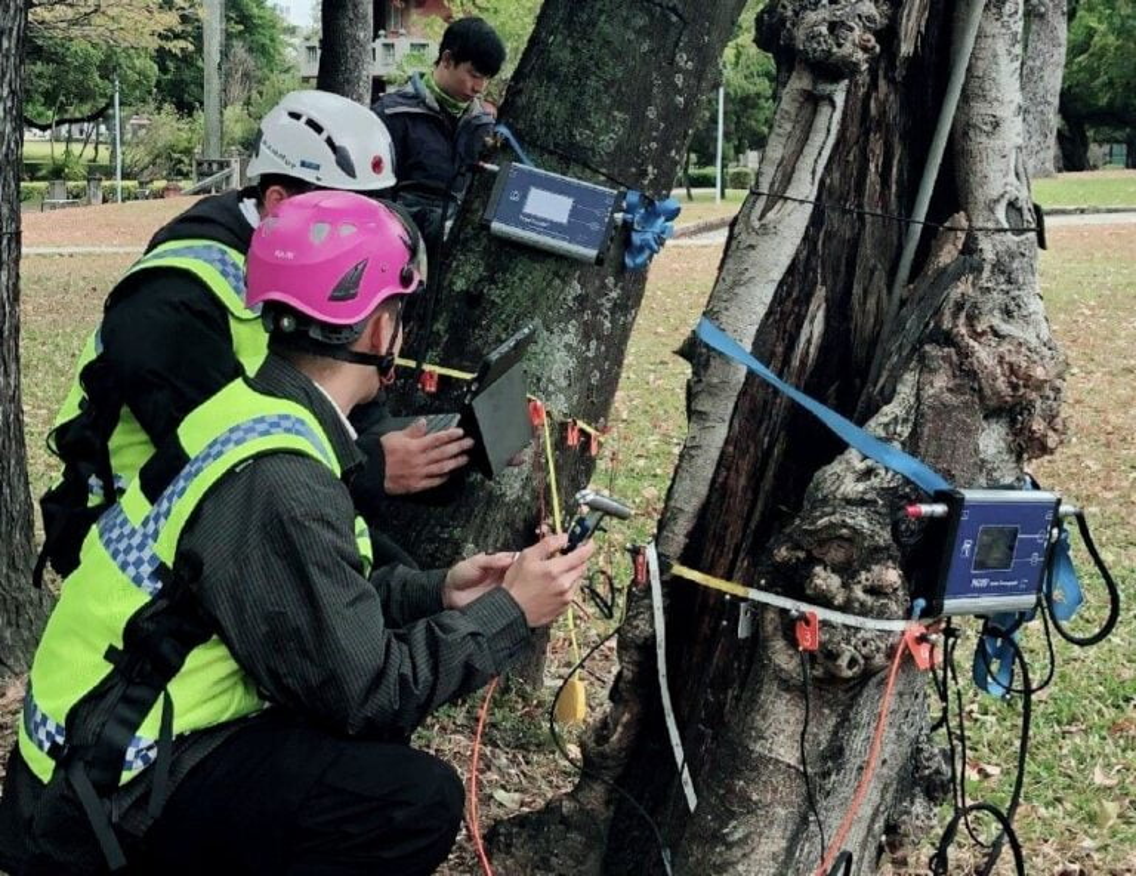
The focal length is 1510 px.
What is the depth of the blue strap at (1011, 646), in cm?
343.8
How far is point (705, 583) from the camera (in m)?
3.285
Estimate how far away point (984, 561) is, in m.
3.023
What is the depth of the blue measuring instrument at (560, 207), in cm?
421.5
